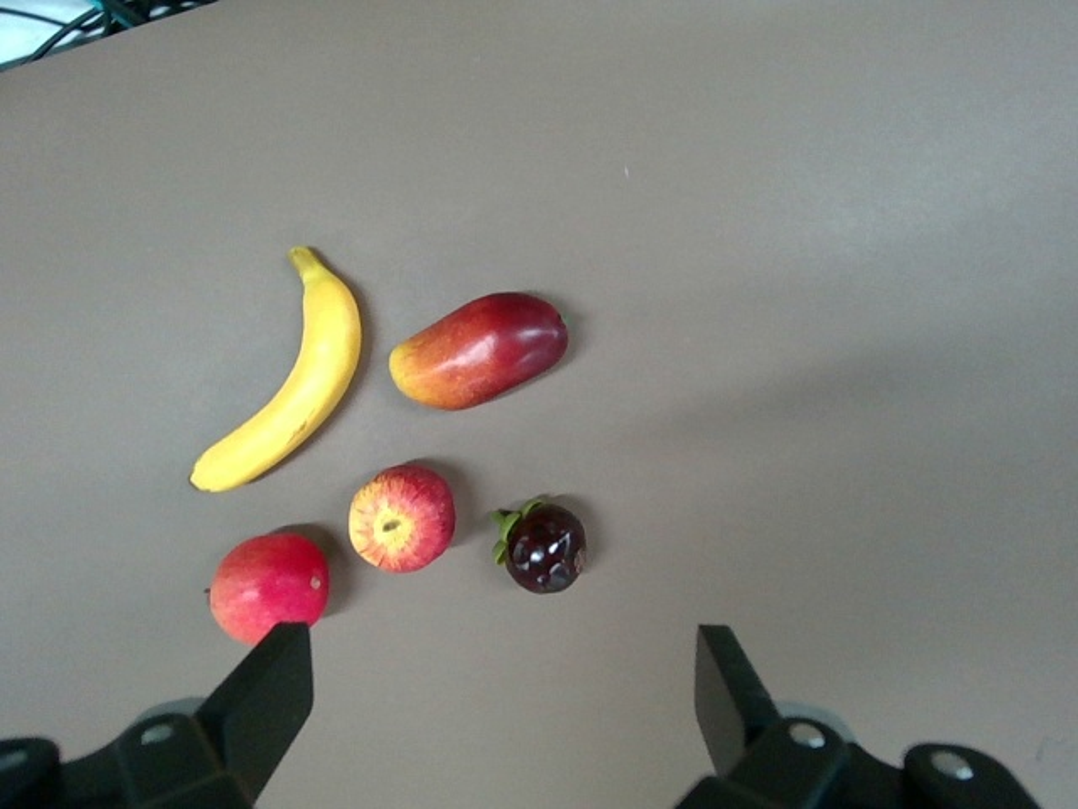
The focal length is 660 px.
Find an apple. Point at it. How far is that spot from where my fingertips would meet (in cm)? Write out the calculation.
Where the fingertips would meet: at (503, 658), depth ≈ 16.4 cm
Apple: at (403, 519), depth ≈ 42.8 cm
Forward = object depth - fingertip depth = 42.8 - 16.4 = 26.4 cm
Right of the fingertips ≈ -8.2 cm
Down from the fingertips ≈ 0.9 cm
Total distance = √(forward² + right² + down²) = √(26.4² + (-8.2)² + 0.9²) = 27.7 cm
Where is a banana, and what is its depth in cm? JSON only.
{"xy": [292, 380], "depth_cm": 45.3}
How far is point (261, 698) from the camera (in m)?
0.125
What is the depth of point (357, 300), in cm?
47.4
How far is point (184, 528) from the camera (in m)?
0.504
